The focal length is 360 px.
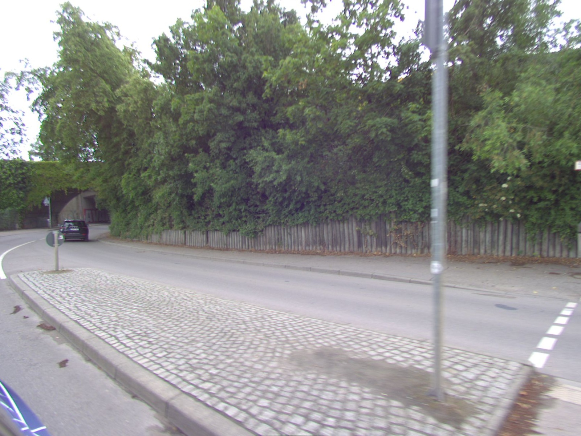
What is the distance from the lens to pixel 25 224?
147 ft

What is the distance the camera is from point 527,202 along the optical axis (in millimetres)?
9813

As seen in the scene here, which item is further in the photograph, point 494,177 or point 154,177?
point 154,177

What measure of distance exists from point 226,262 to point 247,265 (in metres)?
1.09

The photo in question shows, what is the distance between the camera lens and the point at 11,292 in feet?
24.6

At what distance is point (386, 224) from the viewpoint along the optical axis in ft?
39.6

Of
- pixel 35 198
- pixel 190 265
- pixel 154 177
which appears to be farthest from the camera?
pixel 35 198

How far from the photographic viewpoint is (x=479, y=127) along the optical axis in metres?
10.0

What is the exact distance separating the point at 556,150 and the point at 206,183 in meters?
12.0

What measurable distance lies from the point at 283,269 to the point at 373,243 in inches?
136

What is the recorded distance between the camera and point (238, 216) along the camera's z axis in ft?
51.7

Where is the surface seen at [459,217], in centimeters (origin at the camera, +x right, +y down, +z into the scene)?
(512, -1, 1092)

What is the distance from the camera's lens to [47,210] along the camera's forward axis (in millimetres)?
48579

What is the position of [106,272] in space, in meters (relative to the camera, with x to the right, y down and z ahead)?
(-4.63, 1.34, 9.21)

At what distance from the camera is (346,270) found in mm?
9698

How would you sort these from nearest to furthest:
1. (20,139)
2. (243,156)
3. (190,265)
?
(190,265)
(243,156)
(20,139)

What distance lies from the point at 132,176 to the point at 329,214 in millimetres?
13684

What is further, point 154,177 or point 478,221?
point 154,177

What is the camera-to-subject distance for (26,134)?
29.5m

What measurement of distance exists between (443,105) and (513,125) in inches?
298

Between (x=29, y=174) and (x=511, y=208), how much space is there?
50.6 meters

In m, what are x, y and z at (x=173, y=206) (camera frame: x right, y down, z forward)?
(-6.02, -0.57, 18.72)

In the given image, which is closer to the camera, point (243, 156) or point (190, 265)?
point (190, 265)
